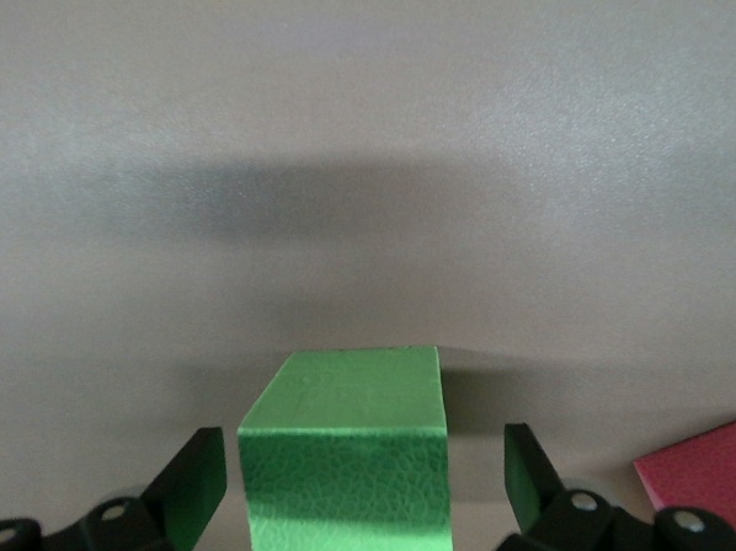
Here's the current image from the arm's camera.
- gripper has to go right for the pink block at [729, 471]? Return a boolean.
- True
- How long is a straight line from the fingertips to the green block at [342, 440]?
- Roughly 31 millimeters.
